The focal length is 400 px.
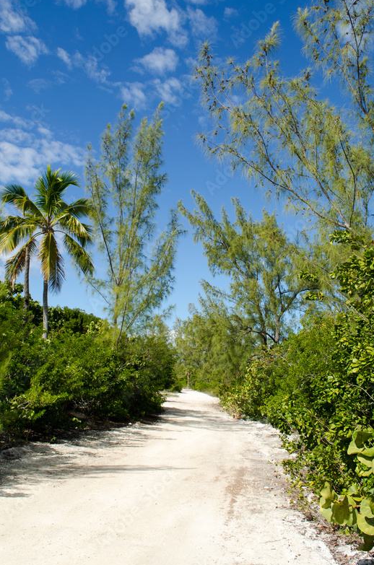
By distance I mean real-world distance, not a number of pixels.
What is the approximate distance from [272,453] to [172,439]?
271 cm

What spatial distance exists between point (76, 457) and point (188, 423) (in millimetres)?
7978

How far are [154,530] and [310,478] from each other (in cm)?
177

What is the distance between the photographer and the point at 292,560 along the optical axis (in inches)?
139

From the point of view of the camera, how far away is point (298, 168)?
684 centimetres

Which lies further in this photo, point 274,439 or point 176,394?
point 176,394

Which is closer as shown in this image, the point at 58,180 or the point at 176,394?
the point at 58,180

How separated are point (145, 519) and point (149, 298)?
10.4 metres

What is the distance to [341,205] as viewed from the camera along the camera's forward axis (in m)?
7.04

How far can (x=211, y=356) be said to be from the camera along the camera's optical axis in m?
21.9

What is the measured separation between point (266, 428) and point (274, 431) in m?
1.11

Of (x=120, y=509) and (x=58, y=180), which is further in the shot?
(x=58, y=180)

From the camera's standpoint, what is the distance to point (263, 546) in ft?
12.5

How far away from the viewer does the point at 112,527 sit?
4085 mm

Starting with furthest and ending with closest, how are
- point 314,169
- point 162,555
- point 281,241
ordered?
point 281,241 > point 314,169 > point 162,555

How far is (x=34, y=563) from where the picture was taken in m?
3.21

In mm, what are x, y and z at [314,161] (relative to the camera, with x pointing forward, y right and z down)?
(6845, 2206, -2089)

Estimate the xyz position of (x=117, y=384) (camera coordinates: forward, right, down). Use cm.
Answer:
(1201, -206, 303)

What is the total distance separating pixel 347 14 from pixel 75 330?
1498 centimetres

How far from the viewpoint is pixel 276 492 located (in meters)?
5.83

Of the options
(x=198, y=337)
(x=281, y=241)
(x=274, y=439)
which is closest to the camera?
(x=274, y=439)

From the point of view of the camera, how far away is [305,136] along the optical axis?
6.91m

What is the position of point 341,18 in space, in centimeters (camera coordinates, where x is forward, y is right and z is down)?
(640, 253, -433)
